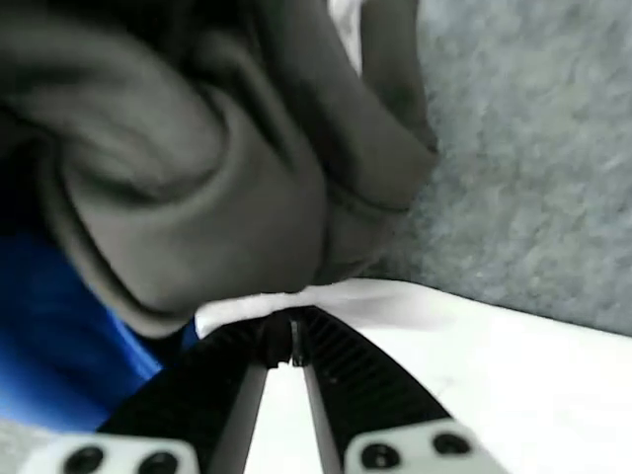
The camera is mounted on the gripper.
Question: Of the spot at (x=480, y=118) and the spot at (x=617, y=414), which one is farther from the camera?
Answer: the spot at (x=617, y=414)

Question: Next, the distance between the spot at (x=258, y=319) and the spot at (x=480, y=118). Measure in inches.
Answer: 2.9 inches

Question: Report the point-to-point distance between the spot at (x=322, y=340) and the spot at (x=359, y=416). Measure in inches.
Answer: 1.1 inches

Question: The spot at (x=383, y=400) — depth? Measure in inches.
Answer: 3.5 inches

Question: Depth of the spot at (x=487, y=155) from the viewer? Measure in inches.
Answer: 3.6 inches

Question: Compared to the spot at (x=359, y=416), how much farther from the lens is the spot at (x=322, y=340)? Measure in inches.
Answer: 1.0 inches

